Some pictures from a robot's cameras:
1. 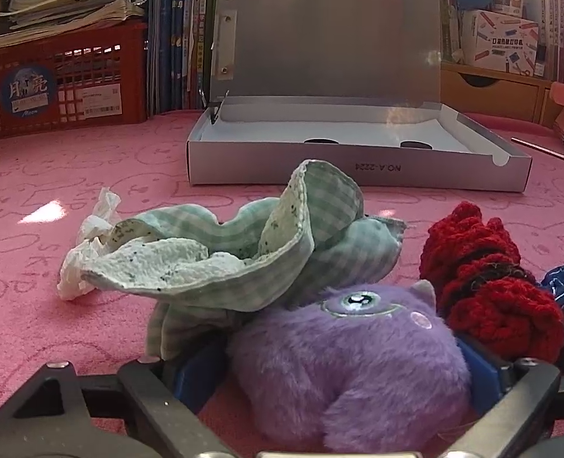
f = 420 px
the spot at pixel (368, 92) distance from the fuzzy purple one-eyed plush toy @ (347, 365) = 49.2cm
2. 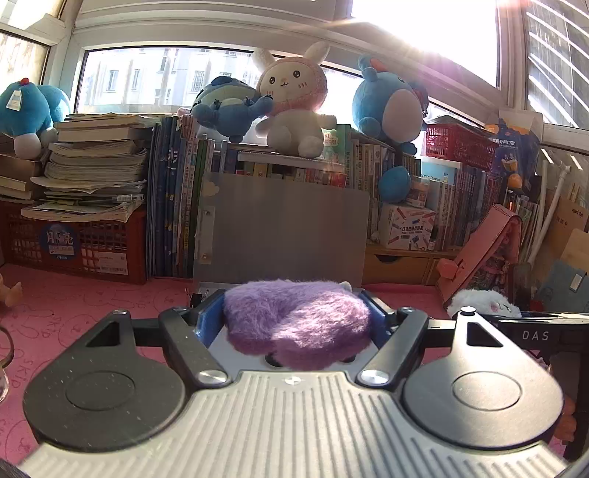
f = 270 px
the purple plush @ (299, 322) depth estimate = 11.4cm
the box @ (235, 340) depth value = 11.3cm
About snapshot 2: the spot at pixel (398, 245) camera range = 58.4cm
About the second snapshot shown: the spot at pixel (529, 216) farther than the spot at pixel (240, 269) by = 13.9cm
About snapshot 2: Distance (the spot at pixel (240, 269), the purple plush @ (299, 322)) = 37.7cm
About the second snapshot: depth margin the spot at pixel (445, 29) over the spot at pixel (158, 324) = 52.9cm
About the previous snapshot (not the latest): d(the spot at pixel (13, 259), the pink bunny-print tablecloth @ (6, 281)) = 2.5cm
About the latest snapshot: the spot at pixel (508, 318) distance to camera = 17.0cm
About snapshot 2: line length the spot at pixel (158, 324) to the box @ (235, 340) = 3.7cm
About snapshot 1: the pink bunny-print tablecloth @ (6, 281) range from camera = 20.9cm
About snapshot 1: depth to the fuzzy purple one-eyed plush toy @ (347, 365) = 11.6cm
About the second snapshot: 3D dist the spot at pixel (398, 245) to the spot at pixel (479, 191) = 32.4cm
